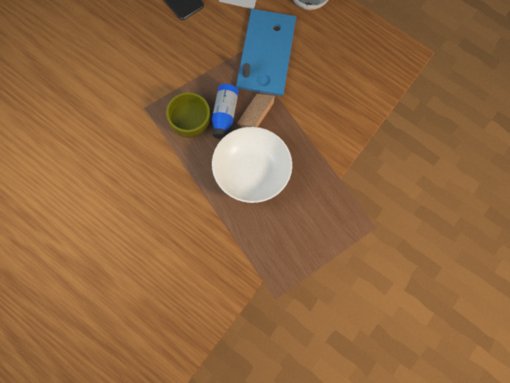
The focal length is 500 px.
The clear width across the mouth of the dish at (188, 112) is 85 mm.
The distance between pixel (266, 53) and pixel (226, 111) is 193 mm.
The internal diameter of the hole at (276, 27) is 20 mm.
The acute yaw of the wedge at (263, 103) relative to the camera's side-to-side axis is 59°.
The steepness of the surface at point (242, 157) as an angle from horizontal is 3°.
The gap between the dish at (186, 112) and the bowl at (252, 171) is 53 mm.
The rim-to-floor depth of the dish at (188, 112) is 33 mm.
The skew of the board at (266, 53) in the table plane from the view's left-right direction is 81°.
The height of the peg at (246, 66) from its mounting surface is 34 mm.
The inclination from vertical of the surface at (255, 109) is 50°.
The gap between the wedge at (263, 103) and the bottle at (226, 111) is 15 mm.
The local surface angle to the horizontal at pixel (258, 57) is 0°.
